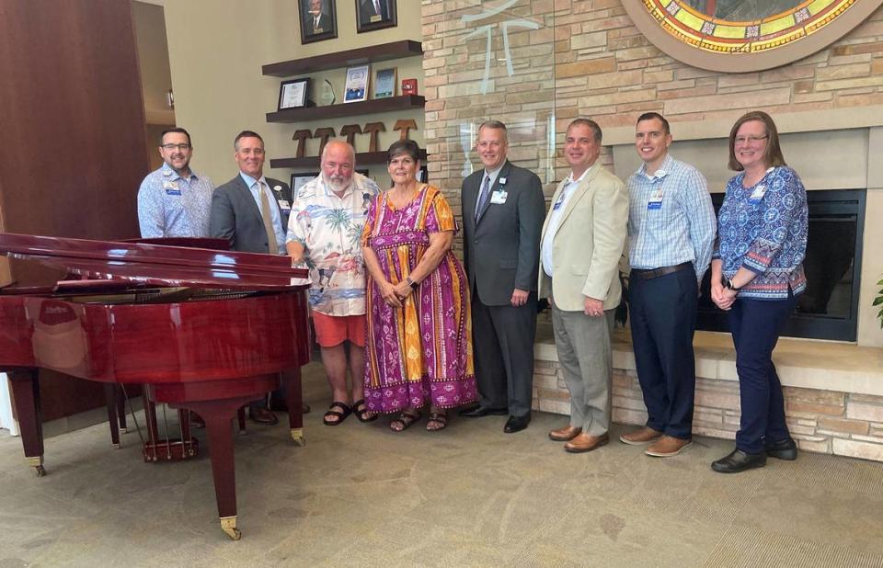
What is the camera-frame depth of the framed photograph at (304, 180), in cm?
623.4
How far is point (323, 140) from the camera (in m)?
6.008
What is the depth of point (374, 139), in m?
5.695
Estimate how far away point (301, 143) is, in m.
6.121
